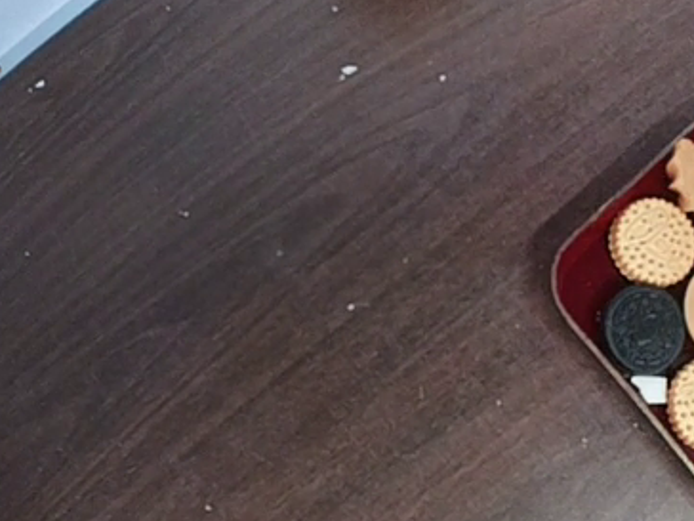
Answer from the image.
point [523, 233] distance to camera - 13.2 in.
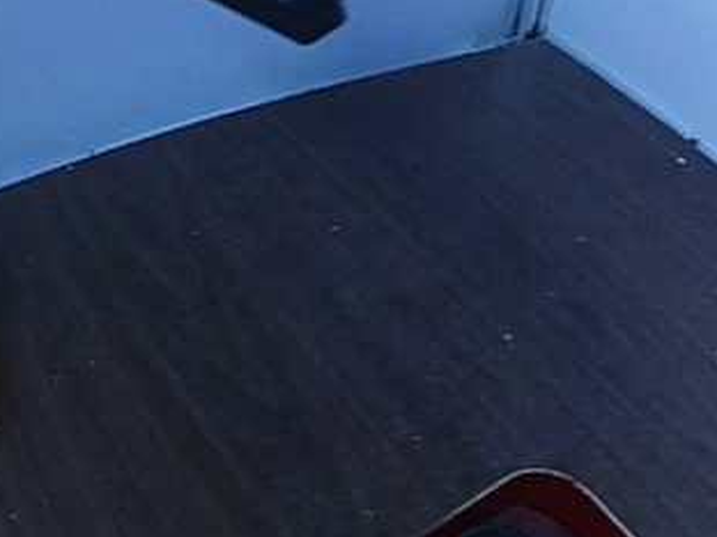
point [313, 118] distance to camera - 23.0 in.
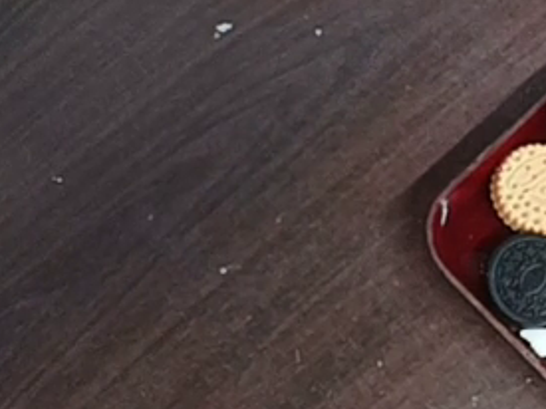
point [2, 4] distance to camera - 16.3 in.
